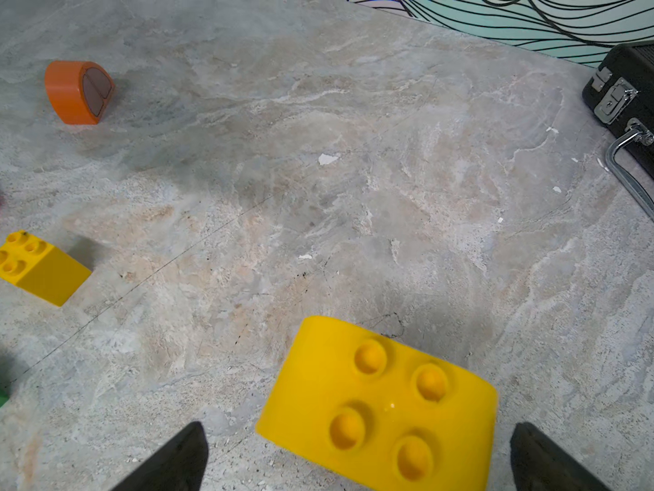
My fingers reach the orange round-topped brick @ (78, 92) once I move 11.0 inches left, 3.9 inches up and 10.9 inches forward.
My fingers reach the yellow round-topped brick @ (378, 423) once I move 0.2 inches right, 1.0 inches up and 0.5 inches back.
